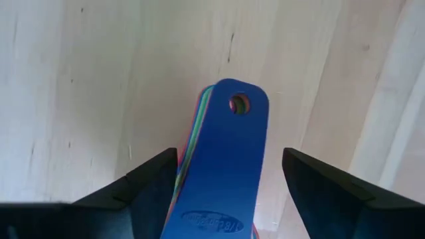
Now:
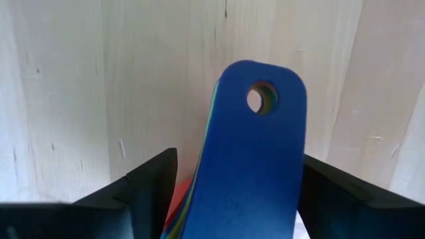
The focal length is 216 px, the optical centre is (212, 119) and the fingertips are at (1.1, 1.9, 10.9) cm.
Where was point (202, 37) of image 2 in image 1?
[209, 71]
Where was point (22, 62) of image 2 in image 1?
[59, 72]
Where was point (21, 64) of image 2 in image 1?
[58, 74]
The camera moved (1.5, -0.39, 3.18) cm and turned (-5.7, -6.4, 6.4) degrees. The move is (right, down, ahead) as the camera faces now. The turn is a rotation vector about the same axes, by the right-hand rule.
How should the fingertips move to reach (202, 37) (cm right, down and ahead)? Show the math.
Match in image 1: (209, 71)
Lens distortion: small
With the camera's turn undone = (209, 71) rotated by (5.7, 6.4, -6.4) degrees = (227, 47)
Disparity in x = 227 − 202 = 25 px
Pixels from centre = 227 − 212 = 15 px
Depth = (focal length × move right − pixels from centre × move ahead) ÷ disparity = (216 × 1.5 − 15 × 3.18) ÷ 25 = (324 − 47.7) ÷ 25 = 276.3 ÷ 25 = 11.1 cm
Right of the camera = (x − centre x) × depth ÷ focal length = (202 − 212) × 11.1 ÷ 216 = -0.5 cm
Down from the camera = (y − centre y) × depth ÷ focal length = (37 − 119) × 11.1 ÷ 216 = -4.2 cm
From the fingertips = (right, down, depth) − fingertips = (-0.5, -4.2, 11.1) − (1.1, 1.9, 10.9) = (-1.6, -6.1, 0.2) cm
Is that point where the fingertips would close? no
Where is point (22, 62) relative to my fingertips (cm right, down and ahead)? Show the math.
Match in image 1: (59, 72)
Lens distortion: small
With the camera's turn undone = (59, 72) rotated by (5.7, 6.4, -6.4) degrees = (85, 69)
Disparity in x = 85 − 22 = 63 px
Pixels from centre = 85 − 212 = -127 px
Depth = (focal length × move right − pixels from centre × move ahead) ÷ disparity = (216 × 1.5 − (-127) × 3.18) ÷ 63 = (324 − (-403.86)) ÷ 63 = 727.86 ÷ 63 = 11.6 cm
Right of the camera ≈ -10.4 cm
Down from the camera ≈ -3.1 cm
From the fingertips = (right, down, depth) − fingertips = (-10.4, -3.1, 11.6) − (1.1, 1.9, 10.9) = (-11.5, -5.0, 0.7) cm
Is that point where the fingertips would close? no
